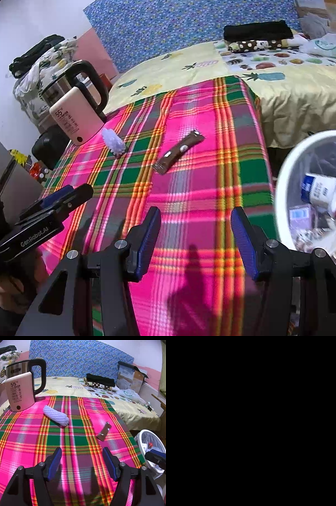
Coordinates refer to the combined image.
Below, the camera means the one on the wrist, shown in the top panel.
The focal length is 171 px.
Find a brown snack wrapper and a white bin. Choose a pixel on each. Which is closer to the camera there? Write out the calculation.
Brown snack wrapper: at (179, 151), depth ≈ 25.5 cm
White bin: at (286, 179), depth ≈ 17.3 cm
Depths: 17.3 < 25.5
Answer: white bin
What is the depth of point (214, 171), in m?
0.22
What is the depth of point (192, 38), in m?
1.04
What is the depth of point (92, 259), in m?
0.07
